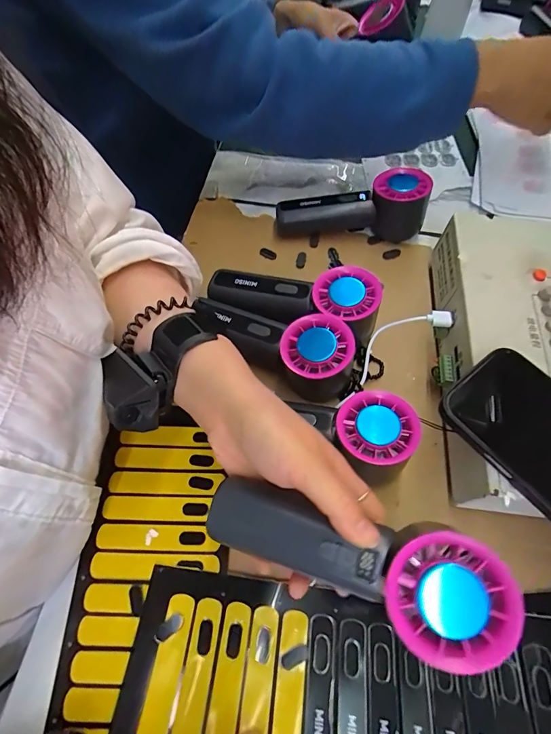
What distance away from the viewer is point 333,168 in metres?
0.477

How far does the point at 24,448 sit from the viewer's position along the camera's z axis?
195mm

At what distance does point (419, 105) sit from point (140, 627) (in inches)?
19.75

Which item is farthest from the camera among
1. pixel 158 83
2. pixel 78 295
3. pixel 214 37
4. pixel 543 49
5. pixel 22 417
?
pixel 543 49

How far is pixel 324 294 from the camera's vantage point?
1.063ft

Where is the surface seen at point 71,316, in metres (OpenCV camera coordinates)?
(-0.117, -0.029, 0.217)

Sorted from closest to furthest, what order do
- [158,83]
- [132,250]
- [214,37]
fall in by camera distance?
[132,250] → [214,37] → [158,83]

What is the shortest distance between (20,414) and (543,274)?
37.9cm

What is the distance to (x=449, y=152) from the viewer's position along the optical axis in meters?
0.497

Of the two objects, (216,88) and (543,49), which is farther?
(543,49)

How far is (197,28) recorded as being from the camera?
318 millimetres

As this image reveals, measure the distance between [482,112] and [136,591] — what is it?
0.658m

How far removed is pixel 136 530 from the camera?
281mm

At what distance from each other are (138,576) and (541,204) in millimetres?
609

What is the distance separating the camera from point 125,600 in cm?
26.3

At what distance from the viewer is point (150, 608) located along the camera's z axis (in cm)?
25.9

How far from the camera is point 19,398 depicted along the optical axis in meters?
0.187

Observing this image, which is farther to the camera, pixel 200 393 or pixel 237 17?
pixel 237 17

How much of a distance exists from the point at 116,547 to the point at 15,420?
0.454 ft

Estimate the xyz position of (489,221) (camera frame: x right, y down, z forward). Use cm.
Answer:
(19.6, -13.3, 34.6)

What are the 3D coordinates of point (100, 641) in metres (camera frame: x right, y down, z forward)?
(-0.117, 0.183, 0.252)

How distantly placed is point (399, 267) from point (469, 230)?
7.8cm

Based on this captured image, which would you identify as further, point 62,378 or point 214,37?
point 214,37
